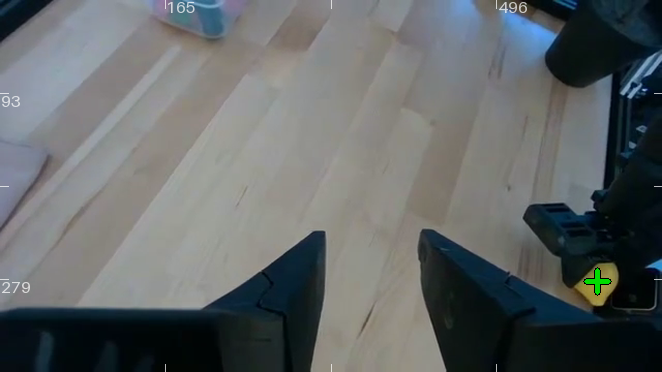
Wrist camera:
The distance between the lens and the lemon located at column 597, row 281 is 340 millimeters.
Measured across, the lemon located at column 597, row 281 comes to 43 millimeters.
